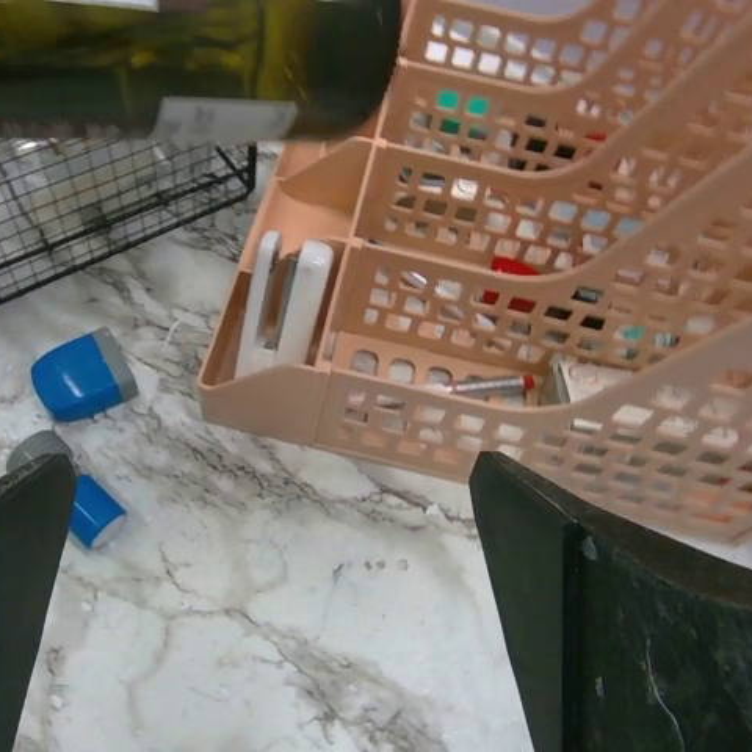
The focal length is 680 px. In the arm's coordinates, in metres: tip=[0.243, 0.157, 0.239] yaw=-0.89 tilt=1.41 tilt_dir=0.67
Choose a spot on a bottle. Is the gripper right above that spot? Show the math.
Bottle: at (180, 71)
Where the gripper would land: (252, 647)
Gap right in the image ~ -0.031 m
Gap up in the image ~ 0.130 m
Image right, in the arm's axes = (cos(yaw), sin(yaw)) = (cos(-0.89), sin(-0.89)) = (0.629, -0.777)
Image up, in the arm's axes = (-sin(yaw), cos(yaw)) = (0.777, 0.629)
Move = gap right * image right + gap up * image up = -0.031 * (0.629, -0.777) + 0.130 * (0.777, 0.629) = (0.082, 0.106) m
Target = tip + move = (0.243, 0.157) + (0.082, 0.106) = (0.325, 0.263) m
Distance to move = sqrt(0.082**2 + 0.106**2) = 0.134 m
Lined up (within 0.02 m)? 0.134 >= 0.02, so no
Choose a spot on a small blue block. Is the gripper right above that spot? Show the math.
Small blue block: at (85, 383)
Where the gripper would land: (252, 647)
Gap right in the image ~ -0.099 m
Gap up in the image ~ 0.135 m
Image right, in the arm's axes = (cos(yaw), sin(yaw)) = (cos(-0.89), sin(-0.89)) = (0.629, -0.777)
Image up, in the arm's axes = (-sin(yaw), cos(yaw)) = (0.777, 0.629)
Move = gap right * image right + gap up * image up = -0.099 * (0.629, -0.777) + 0.135 * (0.777, 0.629) = (0.043, 0.162) m
Target = tip + move = (0.243, 0.157) + (0.043, 0.162) = (0.286, 0.319) m
Distance to move = sqrt(0.043**2 + 0.162**2) = 0.168 m
Lined up (within 0.02 m)? 0.168 >= 0.02, so no
